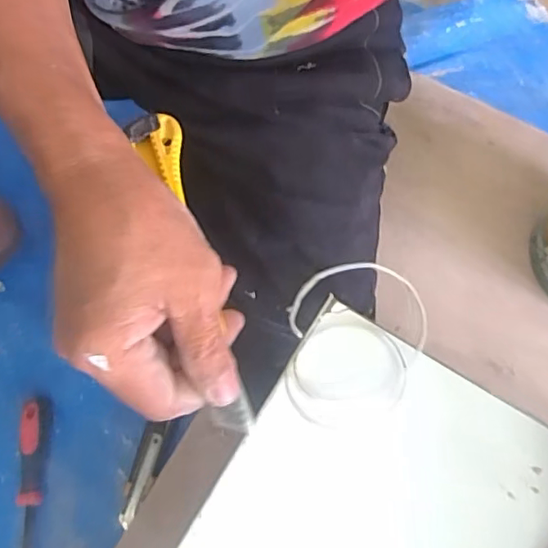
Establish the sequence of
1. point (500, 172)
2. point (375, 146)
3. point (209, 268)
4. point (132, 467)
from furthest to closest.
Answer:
point (500, 172)
point (132, 467)
point (375, 146)
point (209, 268)

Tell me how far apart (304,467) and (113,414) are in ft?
1.369

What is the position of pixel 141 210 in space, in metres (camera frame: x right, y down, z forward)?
(-0.057, -0.028, 0.233)

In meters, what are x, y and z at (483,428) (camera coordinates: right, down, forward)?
(0.101, 0.074, 0.274)

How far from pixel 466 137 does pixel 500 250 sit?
0.158m

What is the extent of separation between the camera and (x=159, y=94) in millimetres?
399

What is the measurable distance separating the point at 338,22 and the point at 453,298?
1.267ft

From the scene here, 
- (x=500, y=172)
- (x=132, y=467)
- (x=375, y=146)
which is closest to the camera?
(x=375, y=146)

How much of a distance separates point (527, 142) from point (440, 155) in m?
0.124

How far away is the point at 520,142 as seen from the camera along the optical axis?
72.2 centimetres

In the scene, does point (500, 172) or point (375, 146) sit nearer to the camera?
point (375, 146)

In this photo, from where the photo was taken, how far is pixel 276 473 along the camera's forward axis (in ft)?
0.858

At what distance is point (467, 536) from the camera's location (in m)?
0.255

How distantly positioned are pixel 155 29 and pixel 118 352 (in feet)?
0.748

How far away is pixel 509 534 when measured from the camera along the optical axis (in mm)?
256

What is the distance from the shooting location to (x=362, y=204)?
45.1cm

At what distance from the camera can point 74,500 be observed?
1.975 feet

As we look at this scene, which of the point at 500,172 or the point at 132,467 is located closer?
the point at 132,467

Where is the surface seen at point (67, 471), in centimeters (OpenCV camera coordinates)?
(-22.6, 21.3, 60.9)

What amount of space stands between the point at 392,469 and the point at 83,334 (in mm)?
154

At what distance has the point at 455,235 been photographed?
67.0 centimetres

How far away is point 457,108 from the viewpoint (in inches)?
28.97
